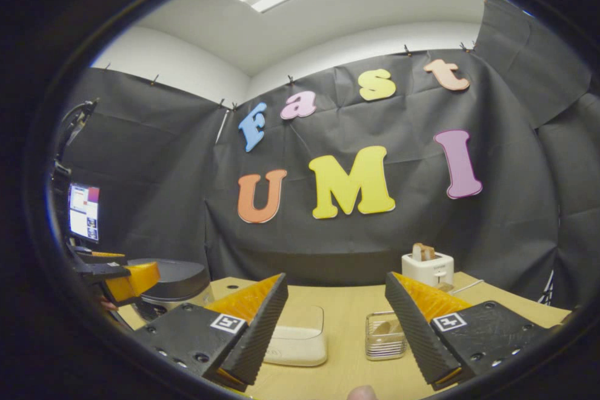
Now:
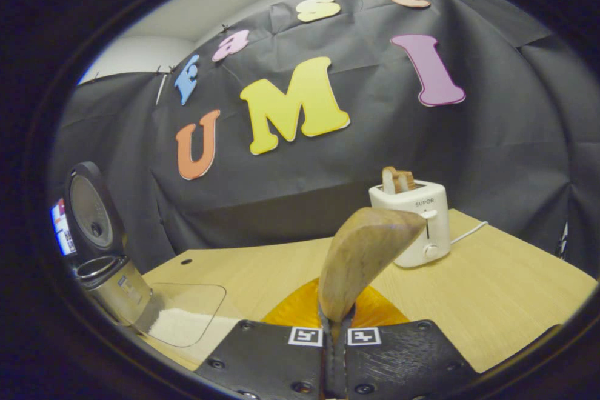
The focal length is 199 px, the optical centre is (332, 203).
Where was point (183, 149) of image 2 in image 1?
[246, 194]
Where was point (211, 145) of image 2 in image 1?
[275, 200]
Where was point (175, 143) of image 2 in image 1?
[237, 187]
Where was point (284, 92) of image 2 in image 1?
[347, 173]
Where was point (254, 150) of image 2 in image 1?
[316, 215]
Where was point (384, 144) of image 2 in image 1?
[417, 225]
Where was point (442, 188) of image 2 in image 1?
[452, 259]
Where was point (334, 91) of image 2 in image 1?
[386, 179]
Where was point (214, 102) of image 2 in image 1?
[281, 161]
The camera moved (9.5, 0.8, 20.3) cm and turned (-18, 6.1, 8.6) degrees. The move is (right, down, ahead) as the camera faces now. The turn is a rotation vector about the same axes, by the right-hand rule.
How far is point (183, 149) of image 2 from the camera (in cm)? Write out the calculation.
Match in image 1: (246, 194)
Lens distortion: too large to triangulate
Depth ≈ 72.0 cm
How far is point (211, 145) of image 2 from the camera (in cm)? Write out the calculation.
Match in image 1: (275, 200)
Lens distortion: too large to triangulate
Depth ≈ 67.8 cm
